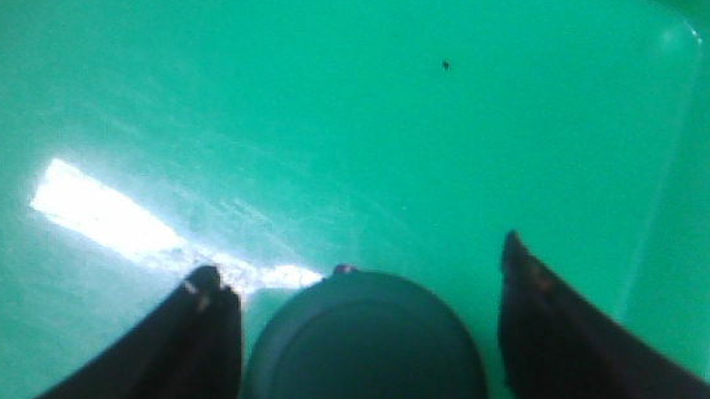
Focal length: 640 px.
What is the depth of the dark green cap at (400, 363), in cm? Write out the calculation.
True size: about 3.8 cm
Edges: (249, 363), (482, 363)
Size in the image = 482 - 249 = 233 px
Distance = focal length * true size / size in the image = 640 * 3.8 / 233 = 10.4 cm
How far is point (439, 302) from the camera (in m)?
0.109
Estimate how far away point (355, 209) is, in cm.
18.7
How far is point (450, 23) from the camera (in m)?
0.206
